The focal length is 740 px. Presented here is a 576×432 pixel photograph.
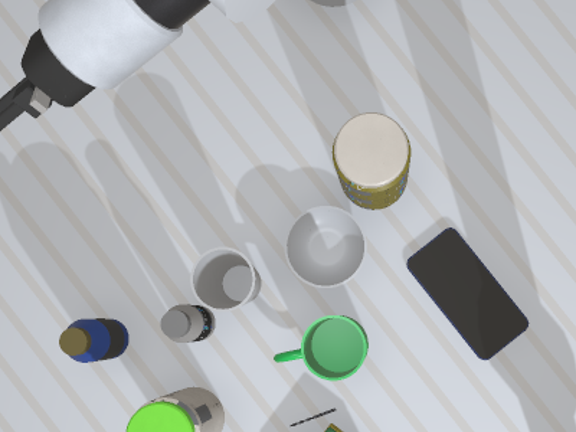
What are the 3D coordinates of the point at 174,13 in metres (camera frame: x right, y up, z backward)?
(-0.077, 0.139, -0.550)

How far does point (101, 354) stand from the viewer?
84.9 centimetres

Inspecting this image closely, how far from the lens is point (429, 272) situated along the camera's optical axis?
2.871ft

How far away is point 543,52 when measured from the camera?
90.1 centimetres

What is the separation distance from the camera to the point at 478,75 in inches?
35.74

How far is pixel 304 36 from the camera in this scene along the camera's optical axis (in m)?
0.943

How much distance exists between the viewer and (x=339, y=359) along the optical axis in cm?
88.0

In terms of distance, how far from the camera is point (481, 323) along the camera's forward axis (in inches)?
33.80

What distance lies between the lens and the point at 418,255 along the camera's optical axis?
88.0cm

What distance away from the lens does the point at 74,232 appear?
948 mm
